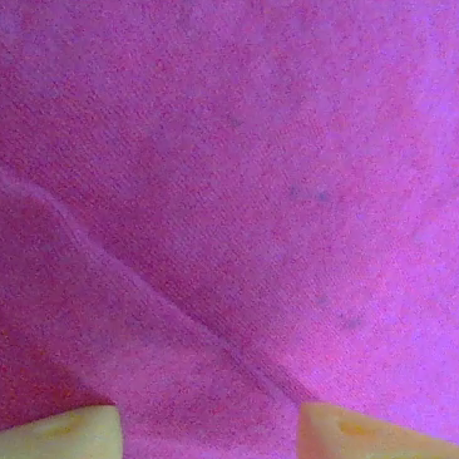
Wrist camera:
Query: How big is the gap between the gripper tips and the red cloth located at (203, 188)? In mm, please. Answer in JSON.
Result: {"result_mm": 45}
